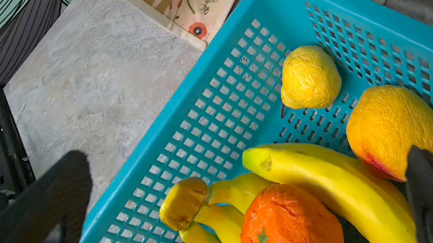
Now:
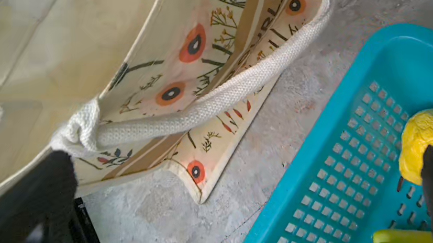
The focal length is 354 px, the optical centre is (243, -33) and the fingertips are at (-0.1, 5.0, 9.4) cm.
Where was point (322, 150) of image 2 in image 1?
[207, 72]
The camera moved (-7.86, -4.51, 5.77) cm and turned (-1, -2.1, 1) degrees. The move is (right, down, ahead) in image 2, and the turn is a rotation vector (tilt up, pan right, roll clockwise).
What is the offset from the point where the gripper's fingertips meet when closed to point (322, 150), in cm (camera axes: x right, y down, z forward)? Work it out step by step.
Same point in image 1: (207, 72)
Lens distortion: small
With the camera's turn undone = (207, 72) rotated by (1, 2.1, -1) degrees = (222, 66)
Shift in x = 222 - 322 = -100 px
Pixels from centre = 222 - 243 = -21 px
Depth = (focal length * move right - pixels from centre * move ahead) / shift = (354 * (-7.86) - (-21) * 5.77) / (-100) = (-2782.44 - (-121.17)) / (-100) = -2661.27 / (-100) = 26.6 cm
Right of the camera: about 6.0 cm
Down from the camera: about 12.9 cm
Offset = (right, down, depth) - fingertips = (6.0, 12.9, 26.6) - (-0.1, 5.0, 9.4) = (6.1, 7.9, 17.2) cm
Would closing now pinch that exact spot? no
